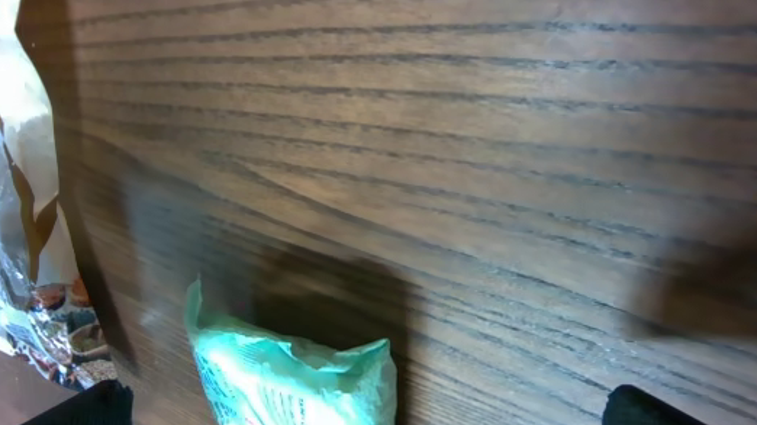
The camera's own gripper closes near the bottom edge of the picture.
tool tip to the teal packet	44 millimetres
